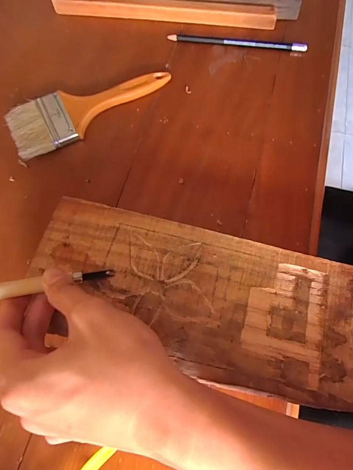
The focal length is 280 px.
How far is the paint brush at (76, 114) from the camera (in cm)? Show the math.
Edges: (11, 138), (171, 75)
Real size parallel to the image plane: about 19.9 cm
Size in pixels = sqrt((171 - 11)^2 + (138 - 75)^2) = 172 px
Depth = focal length * real size / size in pixels = 280 * 19.9 / 172 = 32.4 cm
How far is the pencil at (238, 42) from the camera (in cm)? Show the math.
Edges: (166, 38), (308, 48)
Real size parallel to the image plane: about 18.1 cm
Size in pixels = sqrt((308 - 166)^2 + (48 - 38)^2) = 142 px
Depth = focal length * real size / size in pixels = 280 * 18.1 / 142 = 35.7 cm
